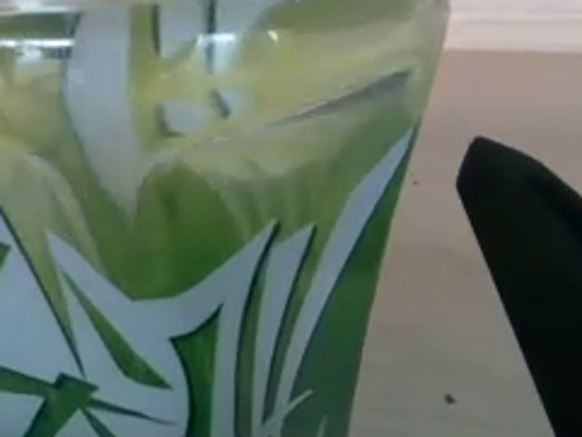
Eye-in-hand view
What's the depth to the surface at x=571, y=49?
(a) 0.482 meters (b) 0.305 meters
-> a
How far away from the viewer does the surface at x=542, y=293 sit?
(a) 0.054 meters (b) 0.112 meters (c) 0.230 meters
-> b
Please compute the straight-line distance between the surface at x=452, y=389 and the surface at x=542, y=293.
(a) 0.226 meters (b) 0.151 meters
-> b
